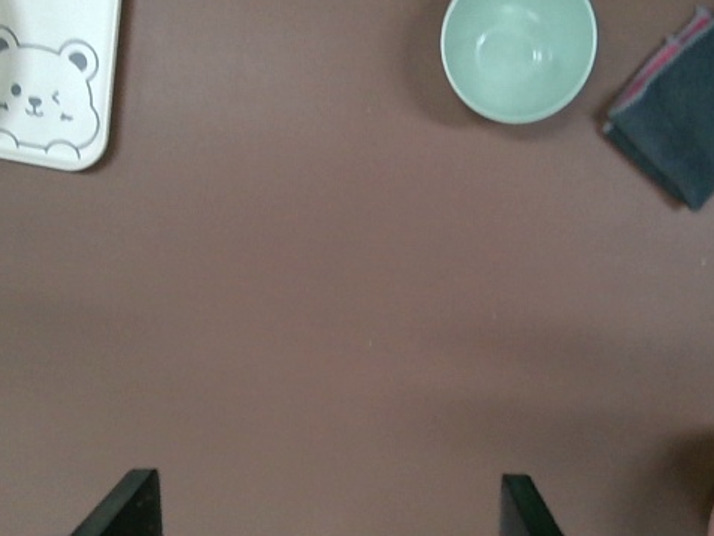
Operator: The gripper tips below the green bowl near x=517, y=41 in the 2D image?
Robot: Yes.
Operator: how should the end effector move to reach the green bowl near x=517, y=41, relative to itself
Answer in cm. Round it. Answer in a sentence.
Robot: Seen from the gripper's frame, the fingertips reach the green bowl by moving 13 cm to the right, 22 cm up and 35 cm forward.
